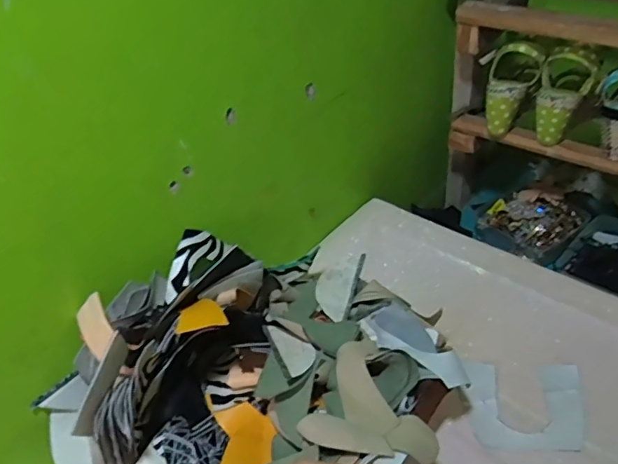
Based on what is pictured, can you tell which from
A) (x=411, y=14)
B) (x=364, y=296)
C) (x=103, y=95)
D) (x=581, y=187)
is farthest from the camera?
(x=581, y=187)

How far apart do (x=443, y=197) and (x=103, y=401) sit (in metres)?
0.839

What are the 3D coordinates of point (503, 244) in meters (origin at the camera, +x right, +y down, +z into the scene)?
(0.352, 0.024, 1.006)

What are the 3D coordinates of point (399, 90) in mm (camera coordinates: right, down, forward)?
(154, -240, 962)

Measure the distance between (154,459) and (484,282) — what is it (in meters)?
0.530

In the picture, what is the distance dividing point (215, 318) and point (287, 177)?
1.105 ft

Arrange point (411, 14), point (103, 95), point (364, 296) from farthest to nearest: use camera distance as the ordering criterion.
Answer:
point (411, 14), point (364, 296), point (103, 95)

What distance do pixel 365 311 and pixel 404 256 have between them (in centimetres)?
22.1

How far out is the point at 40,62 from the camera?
1.651ft

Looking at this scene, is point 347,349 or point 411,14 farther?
point 411,14

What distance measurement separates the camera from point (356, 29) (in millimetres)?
847

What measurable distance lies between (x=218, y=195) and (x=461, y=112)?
0.493 metres

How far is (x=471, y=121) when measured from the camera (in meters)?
0.988

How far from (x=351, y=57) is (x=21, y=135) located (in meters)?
0.514

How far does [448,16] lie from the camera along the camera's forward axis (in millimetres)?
958

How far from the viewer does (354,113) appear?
0.913m

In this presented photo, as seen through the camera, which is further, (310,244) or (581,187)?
(581,187)

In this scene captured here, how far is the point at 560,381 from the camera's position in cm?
70.1

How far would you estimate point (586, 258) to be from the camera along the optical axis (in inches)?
37.63

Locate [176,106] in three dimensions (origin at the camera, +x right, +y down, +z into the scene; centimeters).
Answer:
(-15.3, -14.4, 64.1)

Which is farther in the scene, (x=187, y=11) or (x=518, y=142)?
(x=518, y=142)

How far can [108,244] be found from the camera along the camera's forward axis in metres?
0.634

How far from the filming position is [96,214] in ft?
1.990
